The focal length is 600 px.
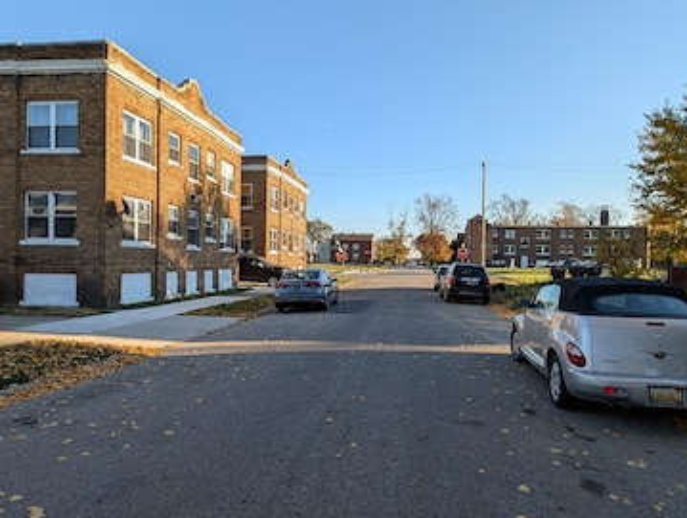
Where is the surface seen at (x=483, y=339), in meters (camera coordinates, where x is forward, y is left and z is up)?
(13.28, -3.13, -1.80)

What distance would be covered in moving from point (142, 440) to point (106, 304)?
49.1 ft

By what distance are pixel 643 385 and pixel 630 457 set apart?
38.2 inches

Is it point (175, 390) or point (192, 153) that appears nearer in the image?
point (175, 390)

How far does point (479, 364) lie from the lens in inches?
394

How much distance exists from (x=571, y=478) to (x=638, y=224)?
116ft

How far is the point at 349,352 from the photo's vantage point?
36.6 ft

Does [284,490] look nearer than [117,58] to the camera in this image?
Yes

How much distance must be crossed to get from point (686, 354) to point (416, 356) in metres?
5.20

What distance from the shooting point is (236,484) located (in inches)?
185

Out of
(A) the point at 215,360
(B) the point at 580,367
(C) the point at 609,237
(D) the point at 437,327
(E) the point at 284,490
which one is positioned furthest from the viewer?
(C) the point at 609,237

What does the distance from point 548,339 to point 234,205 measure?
89.8 feet

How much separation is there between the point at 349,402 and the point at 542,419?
7.40 feet

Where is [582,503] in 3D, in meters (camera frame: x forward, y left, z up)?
(4.33, -1.76, -1.80)

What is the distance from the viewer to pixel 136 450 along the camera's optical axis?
5.65m

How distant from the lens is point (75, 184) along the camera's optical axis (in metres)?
20.1

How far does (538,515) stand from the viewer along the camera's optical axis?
4.12 metres

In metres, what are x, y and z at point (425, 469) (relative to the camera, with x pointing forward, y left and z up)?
(5.00, -0.70, -1.76)

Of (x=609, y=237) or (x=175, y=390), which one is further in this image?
(x=609, y=237)

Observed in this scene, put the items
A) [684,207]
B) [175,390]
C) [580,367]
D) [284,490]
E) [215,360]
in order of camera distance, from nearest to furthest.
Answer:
[284,490], [580,367], [175,390], [215,360], [684,207]

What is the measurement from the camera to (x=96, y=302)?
19.7 meters

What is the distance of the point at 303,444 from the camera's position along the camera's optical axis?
5.67 m

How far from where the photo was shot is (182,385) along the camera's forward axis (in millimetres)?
8605
